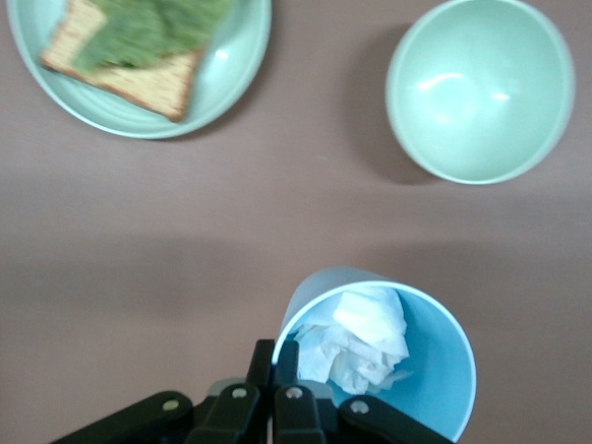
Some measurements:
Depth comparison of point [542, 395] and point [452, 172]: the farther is point [542, 395].
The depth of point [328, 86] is 34.0 cm.
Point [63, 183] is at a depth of 35.0 cm.
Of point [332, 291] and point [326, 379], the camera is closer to point [332, 291].
